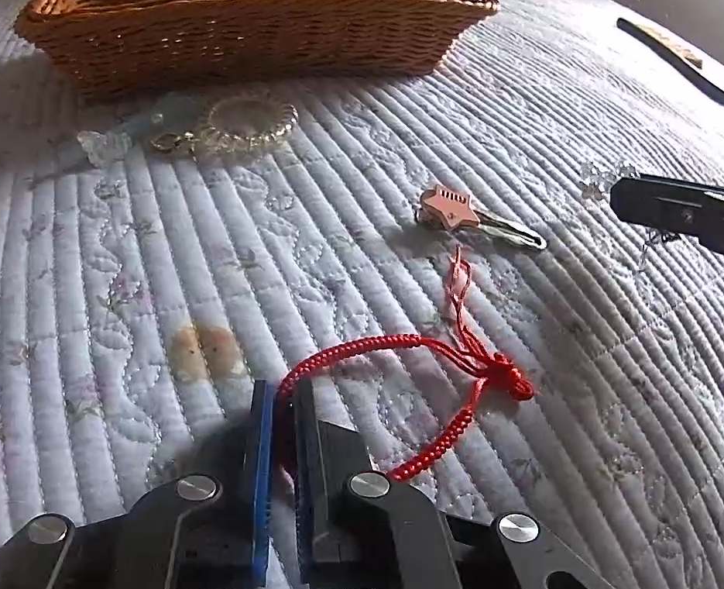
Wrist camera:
### Tell me the distance from the viewpoint to the point at (527, 138).
25.6 centimetres

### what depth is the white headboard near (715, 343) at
This image doesn't seem to have a white headboard in it.

### how far between the point at (127, 49) and the wicker basket near (254, 35)
6.7 centimetres

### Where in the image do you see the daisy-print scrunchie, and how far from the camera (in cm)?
This photo doesn't show any daisy-print scrunchie.

